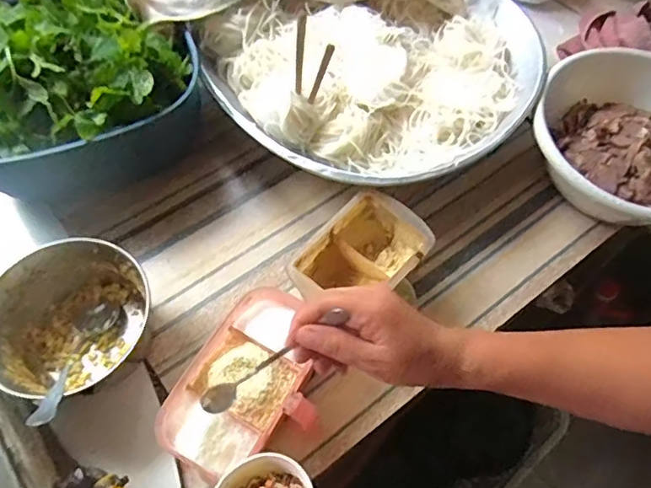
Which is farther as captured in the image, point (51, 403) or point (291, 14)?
point (291, 14)

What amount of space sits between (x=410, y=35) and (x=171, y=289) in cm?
45.1

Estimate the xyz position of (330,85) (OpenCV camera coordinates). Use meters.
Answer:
(0.008, -0.192, 0.661)

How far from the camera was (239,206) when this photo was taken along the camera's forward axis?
2.240 feet

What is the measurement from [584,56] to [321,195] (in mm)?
390

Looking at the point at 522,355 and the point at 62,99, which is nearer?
the point at 522,355

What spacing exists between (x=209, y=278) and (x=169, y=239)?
74mm

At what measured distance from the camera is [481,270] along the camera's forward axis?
0.622m

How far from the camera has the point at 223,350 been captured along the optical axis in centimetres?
53.0

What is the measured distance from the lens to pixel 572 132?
2.263 feet

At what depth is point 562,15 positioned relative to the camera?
0.840m

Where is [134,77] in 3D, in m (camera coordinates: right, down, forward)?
(-0.203, -0.178, 0.601)

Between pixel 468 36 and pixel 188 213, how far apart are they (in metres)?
0.425

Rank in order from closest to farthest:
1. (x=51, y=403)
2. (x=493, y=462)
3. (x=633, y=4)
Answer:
(x=51, y=403) < (x=633, y=4) < (x=493, y=462)

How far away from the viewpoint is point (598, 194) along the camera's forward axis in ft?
1.881

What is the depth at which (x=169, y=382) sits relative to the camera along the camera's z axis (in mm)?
573

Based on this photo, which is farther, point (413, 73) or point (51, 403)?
point (413, 73)

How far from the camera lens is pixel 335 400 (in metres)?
0.560

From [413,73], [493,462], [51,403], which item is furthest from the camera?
[493,462]

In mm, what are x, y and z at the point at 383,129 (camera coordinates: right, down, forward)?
(73, -143, 674)

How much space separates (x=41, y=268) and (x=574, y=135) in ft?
2.108

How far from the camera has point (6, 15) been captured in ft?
2.031

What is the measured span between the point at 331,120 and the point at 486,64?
221mm
